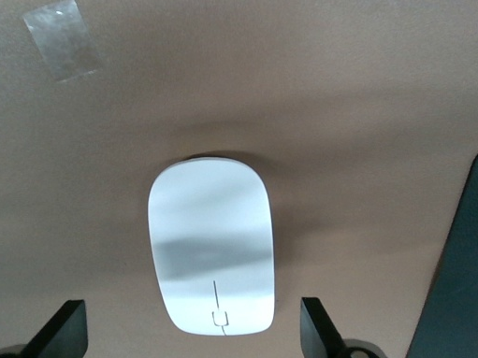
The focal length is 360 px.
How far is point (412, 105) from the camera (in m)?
0.158
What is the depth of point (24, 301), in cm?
22.1
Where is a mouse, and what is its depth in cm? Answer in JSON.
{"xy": [212, 258], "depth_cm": 17.6}
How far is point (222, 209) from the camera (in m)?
0.167
